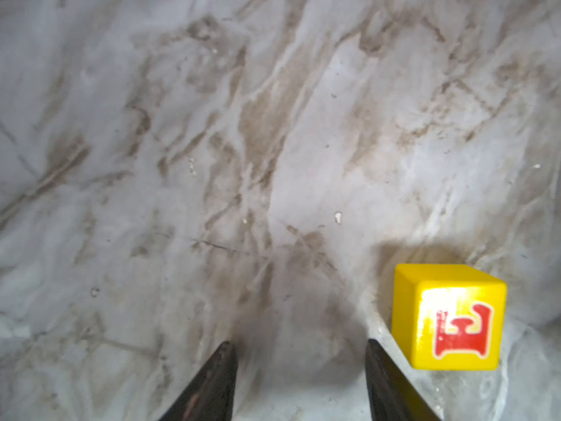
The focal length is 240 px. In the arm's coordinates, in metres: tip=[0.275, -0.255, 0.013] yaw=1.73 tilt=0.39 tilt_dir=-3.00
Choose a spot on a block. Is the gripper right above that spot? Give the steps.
Block: at (448, 299)
Where the gripper would land: (301, 349)
Gap right in the image ≈ 0.046 m
Gap up in the image ≈ 0.028 m
Image right, in the arm's axes = (cos(yaw), sin(yaw)) = (cos(1.73), sin(1.73)) = (-0.159, 0.987)
Image up, in the arm's axes = (-sin(yaw), cos(yaw)) = (-0.987, -0.159)
Move = gap right * image right + gap up * image up = 0.046 * (-0.159, 0.987) + 0.028 * (-0.987, -0.159) = (-0.035, 0.041) m
New position = tip + move = (0.275, -0.255) + (-0.035, 0.041) = (0.240, -0.214) m
Length of the move = sqrt((-0.035)^2 + 0.041^2) = 0.054 m
Lined up (within 0.02 m)? 0.054 >= 0.02, so no
